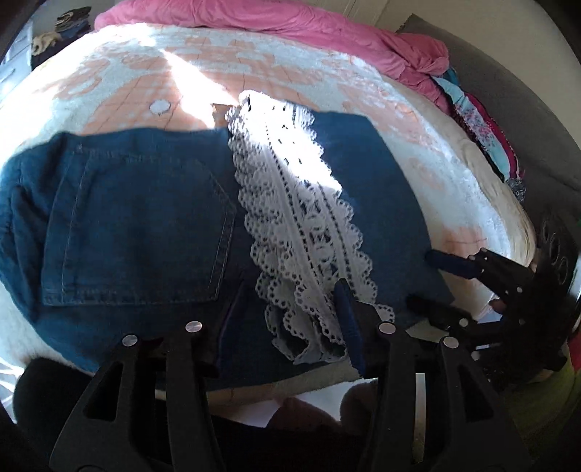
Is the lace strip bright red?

No, the lace strip is white.

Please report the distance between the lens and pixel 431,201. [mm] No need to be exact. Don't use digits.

Two hundred thirty-one millimetres

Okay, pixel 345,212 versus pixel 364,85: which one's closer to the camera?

Pixel 345,212

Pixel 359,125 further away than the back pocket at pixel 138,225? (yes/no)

Yes

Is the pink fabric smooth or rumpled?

The pink fabric is rumpled.

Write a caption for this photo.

A black gripper reaches over dark blue fabric and a strip of white lace laid on a floral cover.

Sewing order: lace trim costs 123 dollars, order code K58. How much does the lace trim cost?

The lace trim costs 123 dollars.

